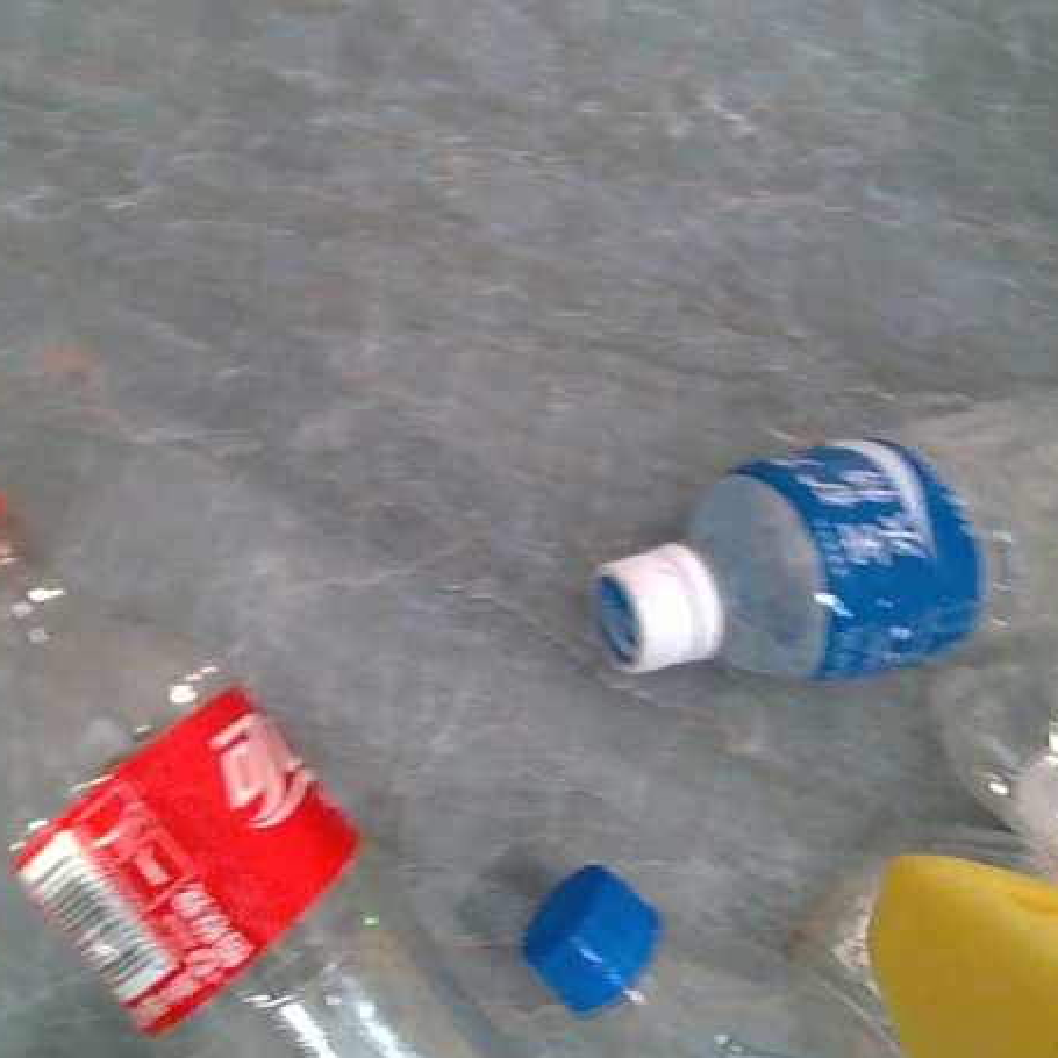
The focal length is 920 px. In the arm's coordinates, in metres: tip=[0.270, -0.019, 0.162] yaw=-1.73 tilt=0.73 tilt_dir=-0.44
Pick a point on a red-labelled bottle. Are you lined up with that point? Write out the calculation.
Red-labelled bottle: at (173, 873)
Where the gripper would land if it went straight down: (308, 847)
Gap right in the image ≈ -0.027 m
Gap up in the image ≈ -0.003 m
Image right, in the arm's axes = (cos(yaw), sin(yaw)) = (cos(-1.73), sin(-1.73)) = (-0.159, -0.987)
Image up, in the arm's axes = (-sin(yaw), cos(yaw)) = (0.987, -0.159)
Move = gap right × image right + gap up × image up = -0.027 × (-0.159, -0.987) + (-0.003) × (0.987, -0.159) = (0.001, 0.027) m
Goal = tip + move = (0.270, -0.019) + (0.001, 0.027) = (0.271, 0.008) m
Distance to move = √(0.001² + 0.027²) = 0.027 m
Lined up (within 0.02 m)? 0.027 ≥ 0.02, so no
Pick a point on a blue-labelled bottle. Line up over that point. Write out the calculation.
Blue-labelled bottle: at (835, 559)
Where the gripper would land if it went straight down: (308, 847)
Gap right in the image ≈ 0.125 m
Gap up in the image ≈ 0.064 m
Image right, in the arm's axes = (cos(yaw), sin(yaw)) = (cos(-1.73), sin(-1.73)) = (-0.159, -0.987)
Image up, in the arm's axes = (-sin(yaw), cos(yaw)) = (0.987, -0.159)
Move = gap right × image right + gap up × image up = 0.125 × (-0.159, -0.987) + 0.064 × (0.987, -0.159) = (0.043, -0.134) m
Goal = tip + move = (0.270, -0.019) + (0.043, -0.134) = (0.313, -0.153) m
Distance to move = √(0.043² + (-0.134)²) = 0.141 m
Already lined up (within 0.02 m)? 0.141 ≥ 0.02, so no
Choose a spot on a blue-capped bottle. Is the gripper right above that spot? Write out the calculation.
Blue-capped bottle: at (591, 938)
Where the gripper would land if it went straight down: (308, 847)
Gap right in the image ≈ 0.065 m
Gap up in the image ≈ -0.021 m
Image right, in the arm's axes = (cos(yaw), sin(yaw)) = (cos(-1.73), sin(-1.73)) = (-0.159, -0.987)
Image up, in the arm's axes = (-sin(yaw), cos(yaw)) = (0.987, -0.159)
Move = gap right × image right + gap up × image up = 0.065 × (-0.159, -0.987) + (-0.021) × (0.987, -0.159) = (-0.031, -0.061) m
Goal = tip + move = (0.270, -0.019) + (-0.031, -0.061) = (0.239, -0.080) m
Distance to move = √((-0.031)² + (-0.061)²) = 0.068 m
Lined up (within 0.02 m)? 0.068 ≥ 0.02, so no
